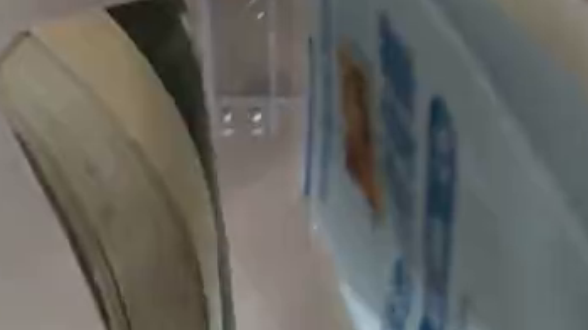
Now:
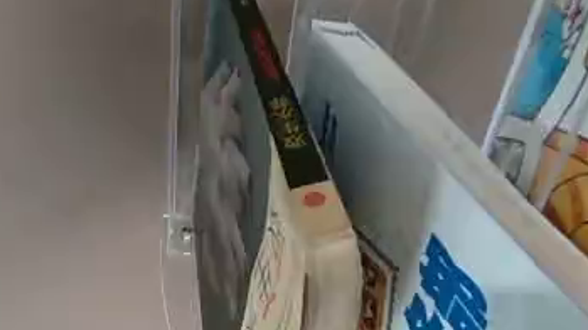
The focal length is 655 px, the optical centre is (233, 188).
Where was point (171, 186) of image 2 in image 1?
[208, 65]
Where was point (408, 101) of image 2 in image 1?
out of view
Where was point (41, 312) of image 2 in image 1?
hidden
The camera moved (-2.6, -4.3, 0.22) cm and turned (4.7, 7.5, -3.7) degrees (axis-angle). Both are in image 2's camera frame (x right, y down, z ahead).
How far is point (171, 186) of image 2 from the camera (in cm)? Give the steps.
In image 1: (208, 65)
Lens distortion: small
Corrected for the turn = (208, 65) rotated by (-4.7, -7.5, 3.7) degrees = (128, 115)
Disparity in y = 115 - 186 = -71 px
Pixels from centre = 115 - 188 = -73 px
Depth = (focal length · move down - pixels from centre · move ahead) / disparity = (655 · (-4.3) - (-73) · 0.22) / (-71) = (-2816.5 - (-16.06)) / (-71) = -2800.44 / (-71) = 39.4 cm
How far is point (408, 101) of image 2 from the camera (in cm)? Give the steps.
In image 1: out of view, so can't triangulate
Estimated depth ≈ 19.7 cm
